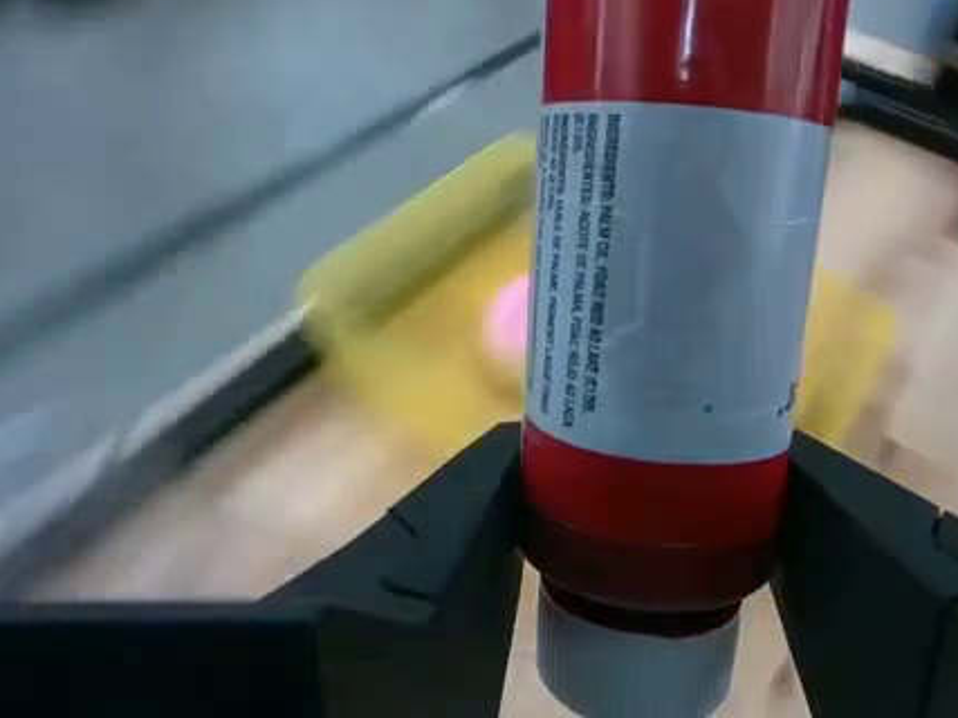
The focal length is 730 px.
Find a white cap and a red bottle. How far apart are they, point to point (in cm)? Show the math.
White cap: at (633, 665), depth ≈ 8.4 cm
Red bottle: at (683, 247), depth ≈ 7.3 cm
Difference in the image plane ≈ 4.7 cm
Depth difference = 8.4 − 7.3 = 1.1 cm
Distance = √(difference in the image plane² + depth difference²) = √(4.7² + 1.1²) = 4.8 cm
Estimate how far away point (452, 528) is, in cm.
7.0
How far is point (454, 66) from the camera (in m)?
2.45
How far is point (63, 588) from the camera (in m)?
0.30
